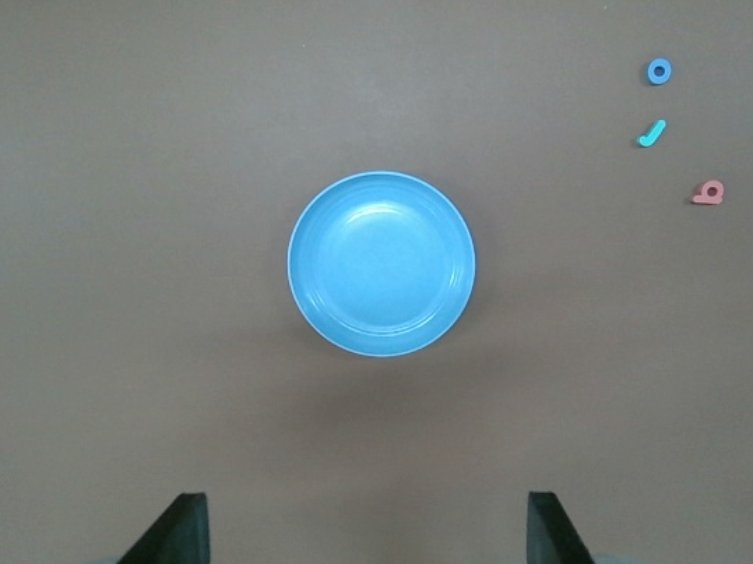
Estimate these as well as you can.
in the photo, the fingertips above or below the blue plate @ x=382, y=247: below
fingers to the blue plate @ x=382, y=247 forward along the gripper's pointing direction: 42.9 cm
